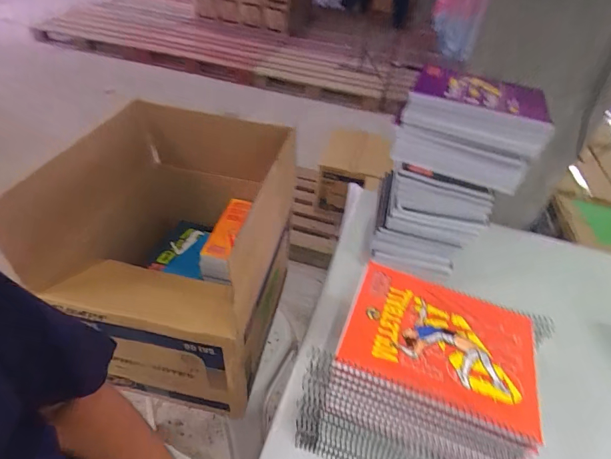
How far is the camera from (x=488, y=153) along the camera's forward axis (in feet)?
1.78

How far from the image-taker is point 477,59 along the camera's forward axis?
72.9 cm

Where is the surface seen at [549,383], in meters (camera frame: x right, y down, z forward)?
(0.374, 0.235, 0.570)

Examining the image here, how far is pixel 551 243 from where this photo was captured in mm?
793

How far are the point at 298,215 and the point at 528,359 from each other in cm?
140.1

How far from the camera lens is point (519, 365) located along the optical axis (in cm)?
38.9

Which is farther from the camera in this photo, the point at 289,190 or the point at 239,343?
the point at 289,190

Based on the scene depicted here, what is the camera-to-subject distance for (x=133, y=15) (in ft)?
7.86

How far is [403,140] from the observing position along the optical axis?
23.24 inches

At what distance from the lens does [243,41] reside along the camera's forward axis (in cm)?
226.7

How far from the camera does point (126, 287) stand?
0.64 metres

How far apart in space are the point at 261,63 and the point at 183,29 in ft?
1.91

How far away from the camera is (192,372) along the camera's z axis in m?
0.64

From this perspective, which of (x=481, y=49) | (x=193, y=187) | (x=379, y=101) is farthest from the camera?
(x=379, y=101)

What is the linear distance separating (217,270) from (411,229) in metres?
0.39

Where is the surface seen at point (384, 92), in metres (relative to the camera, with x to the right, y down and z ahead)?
(0.516, -0.894, 2.434)

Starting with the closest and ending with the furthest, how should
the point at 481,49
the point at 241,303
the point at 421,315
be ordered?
the point at 421,315, the point at 241,303, the point at 481,49

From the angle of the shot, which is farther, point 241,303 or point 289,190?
point 289,190

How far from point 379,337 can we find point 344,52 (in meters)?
2.54

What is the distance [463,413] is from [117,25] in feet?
9.36

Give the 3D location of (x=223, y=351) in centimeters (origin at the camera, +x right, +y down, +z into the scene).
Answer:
(-12.6, 18.6, 57.0)

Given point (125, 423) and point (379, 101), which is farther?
point (379, 101)

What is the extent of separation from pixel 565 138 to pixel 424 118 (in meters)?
0.42
